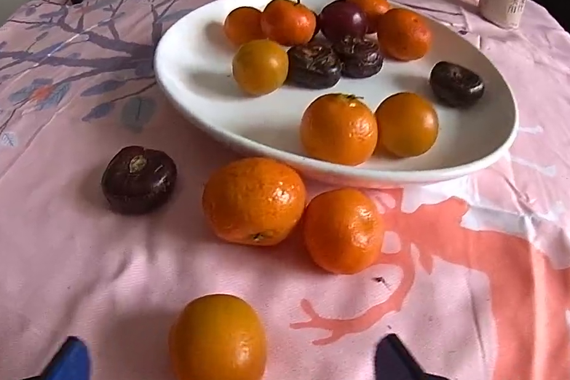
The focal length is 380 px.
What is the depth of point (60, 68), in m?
0.31
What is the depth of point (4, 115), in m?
0.27
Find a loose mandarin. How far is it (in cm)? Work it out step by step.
Location: (218, 348)
Opposite edges: (176, 321), (264, 375)
Span in pixels = sqrt((264 - 176)^2 + (375 - 321)^2) = 103 px
Real span: about 3.6 cm
Distance = focal length * real span / span in pixels = 380 * 3.6 / 103 = 13.3 cm
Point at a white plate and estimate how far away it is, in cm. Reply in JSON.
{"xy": [495, 142], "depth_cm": 17.4}
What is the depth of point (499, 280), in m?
0.16
